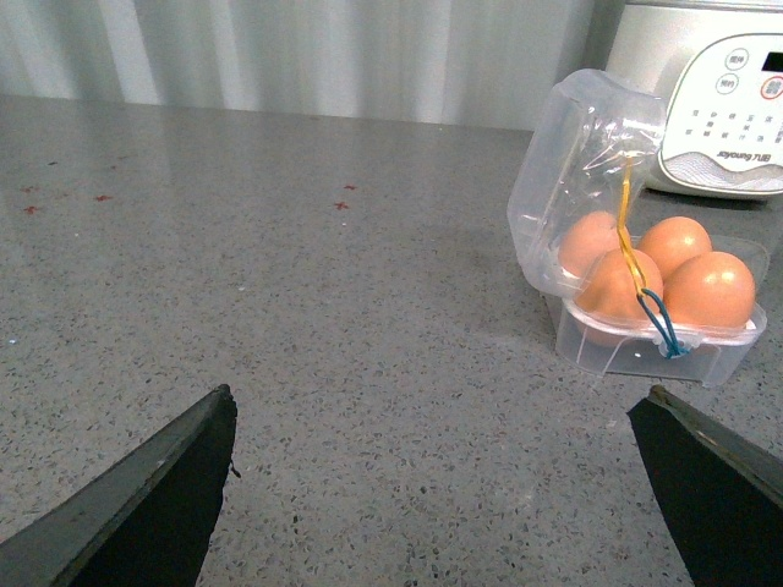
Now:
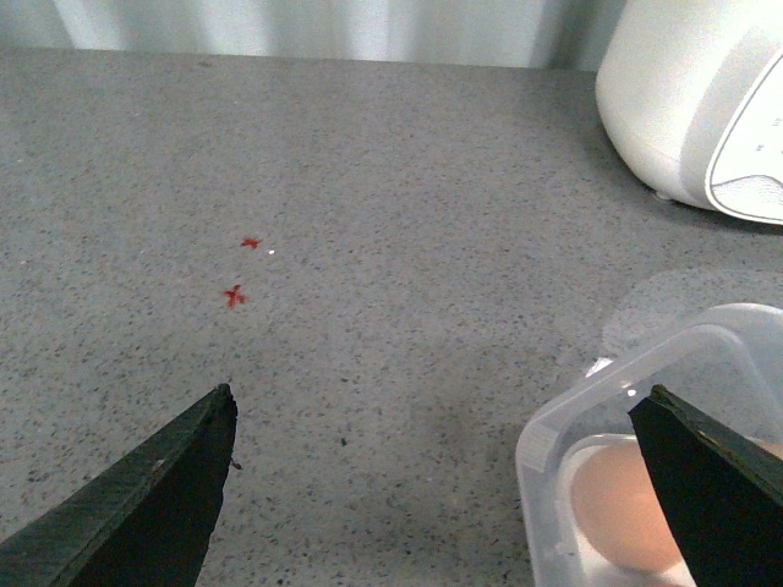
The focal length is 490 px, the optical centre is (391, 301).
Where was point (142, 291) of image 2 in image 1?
[282, 197]
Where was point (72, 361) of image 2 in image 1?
[243, 218]
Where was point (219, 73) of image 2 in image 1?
[323, 121]
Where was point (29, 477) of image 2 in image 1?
[224, 253]
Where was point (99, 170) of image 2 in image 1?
[249, 153]
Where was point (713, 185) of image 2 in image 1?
[664, 160]
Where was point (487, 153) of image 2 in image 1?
[512, 162]
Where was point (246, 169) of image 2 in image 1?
[345, 158]
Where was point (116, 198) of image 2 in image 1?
[261, 164]
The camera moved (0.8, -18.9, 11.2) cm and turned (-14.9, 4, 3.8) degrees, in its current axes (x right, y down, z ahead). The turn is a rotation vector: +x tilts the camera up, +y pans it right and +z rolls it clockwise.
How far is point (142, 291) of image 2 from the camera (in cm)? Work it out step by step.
In image 1: (282, 197)
Lens distortion: small
Corrected for the turn = (282, 197) rotated by (14.9, -4, -3.8) degrees = (221, 59)
Disparity in y = 59 - 291 = -232 px
Pixels from centre = 59 - 301 = -242 px
Depth = (focal length × move down - pixels from centre × move ahead) / disparity = (490 × (-18.9) - (-242) × 11.2) / (-232) = (-9261 - (-2710.4)) / (-232) = -6550.6 / (-232) = 28.2 cm
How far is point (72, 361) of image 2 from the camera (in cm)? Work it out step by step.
In image 1: (243, 218)
Lens distortion: small
Corrected for the turn = (243, 218) rotated by (14.9, -4, -3.8) degrees = (180, 86)
Disparity in y = 86 - 361 = -275 px
Pixels from centre = 86 - 301 = -215 px
Depth = (focal length × move down - pixels from centre × move ahead) / disparity = (490 × (-18.9) - (-215) × 11.2) / (-275) = (-9261 - (-2408)) / (-275) = -6853 / (-275) = 24.9 cm
